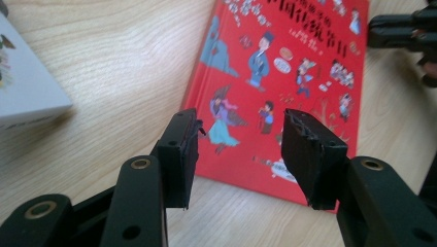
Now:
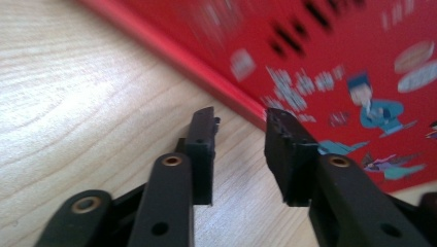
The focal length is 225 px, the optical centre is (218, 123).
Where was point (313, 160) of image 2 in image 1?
on the gripper
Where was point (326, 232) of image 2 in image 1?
on the gripper
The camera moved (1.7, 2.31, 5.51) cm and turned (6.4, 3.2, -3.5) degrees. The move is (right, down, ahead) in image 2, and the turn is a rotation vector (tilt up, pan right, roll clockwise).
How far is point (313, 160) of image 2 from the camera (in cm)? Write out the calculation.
Same point in image 1: it moves with the camera, so can't triangulate
Depth by eye ≈ 7.4 cm
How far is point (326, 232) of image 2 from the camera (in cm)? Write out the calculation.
Same point in image 1: it moves with the camera, so can't triangulate
Depth by eye ≈ 6.5 cm
